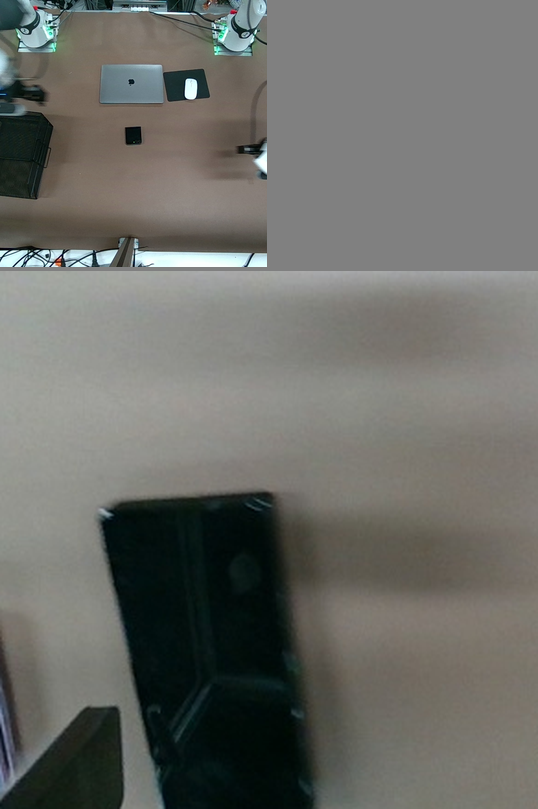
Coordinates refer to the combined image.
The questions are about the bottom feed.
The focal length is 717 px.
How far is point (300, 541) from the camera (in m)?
0.291
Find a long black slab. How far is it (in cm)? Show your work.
Location: (208, 650)
Endpoints: (134, 674), (293, 649)
Span in the image = √((293 - 134)² + (674 - 649)²) = 161 px
Actual span ≈ 7.2 cm
Depth = focal length × actual span / span in the image = 717 × 7.2 / 161 = 32.1 cm
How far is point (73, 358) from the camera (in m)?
0.272
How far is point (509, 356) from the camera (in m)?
0.260
